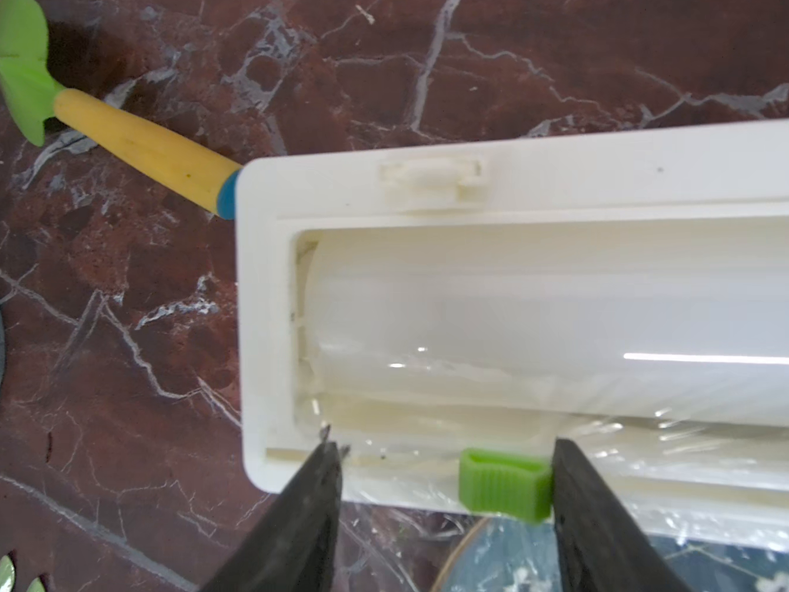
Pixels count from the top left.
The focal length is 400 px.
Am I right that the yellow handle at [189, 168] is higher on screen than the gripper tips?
Yes.

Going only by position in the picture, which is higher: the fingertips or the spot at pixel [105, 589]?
In the picture, the fingertips appear higher than the spot at pixel [105, 589].

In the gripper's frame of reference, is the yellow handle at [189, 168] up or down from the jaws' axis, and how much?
You'd move 0.033 meters up.

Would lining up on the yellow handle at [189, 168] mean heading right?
no

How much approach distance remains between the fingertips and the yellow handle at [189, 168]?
It's 0.112 meters.

